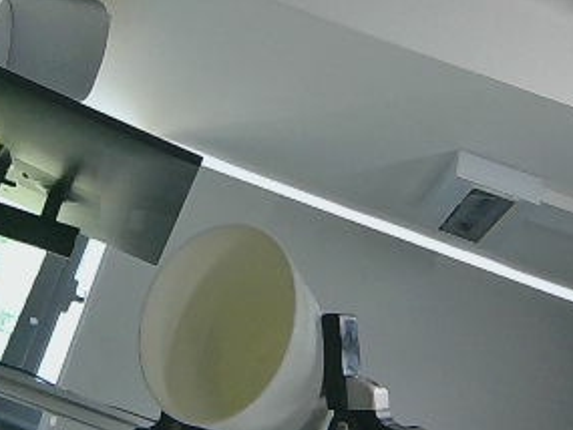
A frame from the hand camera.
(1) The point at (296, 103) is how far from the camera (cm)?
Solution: 263.8 cm
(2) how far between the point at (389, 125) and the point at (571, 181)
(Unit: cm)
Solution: 51.0 cm
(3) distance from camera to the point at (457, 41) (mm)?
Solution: 2417 mm
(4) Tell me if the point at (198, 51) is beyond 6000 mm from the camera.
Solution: nope
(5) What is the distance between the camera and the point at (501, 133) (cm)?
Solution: 255.7 cm
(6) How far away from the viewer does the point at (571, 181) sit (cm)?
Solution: 266.1 cm
